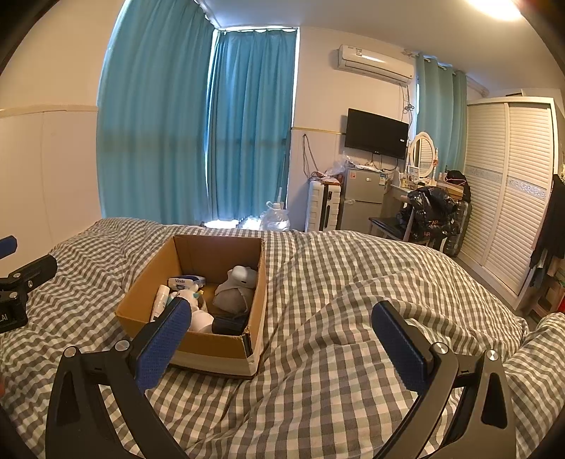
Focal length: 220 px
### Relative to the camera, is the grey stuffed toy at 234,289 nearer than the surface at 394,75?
Yep.

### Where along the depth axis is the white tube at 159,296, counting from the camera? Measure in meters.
0.309 meters.

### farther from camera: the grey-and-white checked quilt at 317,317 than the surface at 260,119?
Nope.

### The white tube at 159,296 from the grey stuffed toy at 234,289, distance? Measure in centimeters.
13.1 centimeters.

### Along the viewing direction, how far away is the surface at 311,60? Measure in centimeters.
181.7 centimeters.

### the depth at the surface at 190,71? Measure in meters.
1.419 meters.

